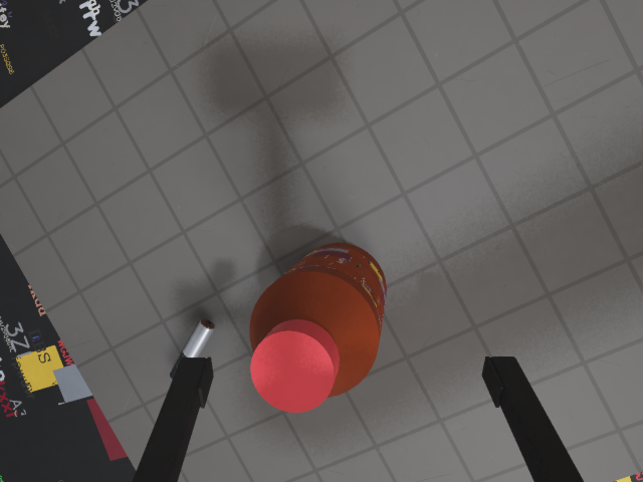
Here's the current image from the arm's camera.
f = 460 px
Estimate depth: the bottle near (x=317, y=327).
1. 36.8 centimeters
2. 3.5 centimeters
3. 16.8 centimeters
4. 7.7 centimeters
3

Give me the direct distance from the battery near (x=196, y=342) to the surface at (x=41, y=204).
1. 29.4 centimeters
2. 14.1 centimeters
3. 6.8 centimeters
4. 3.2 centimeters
2

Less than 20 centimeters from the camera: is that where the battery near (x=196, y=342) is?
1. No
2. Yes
1

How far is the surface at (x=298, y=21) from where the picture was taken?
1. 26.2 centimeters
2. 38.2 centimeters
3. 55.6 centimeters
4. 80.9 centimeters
1

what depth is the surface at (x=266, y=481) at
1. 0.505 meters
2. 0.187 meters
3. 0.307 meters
3

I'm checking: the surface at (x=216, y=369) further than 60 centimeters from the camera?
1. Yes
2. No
2

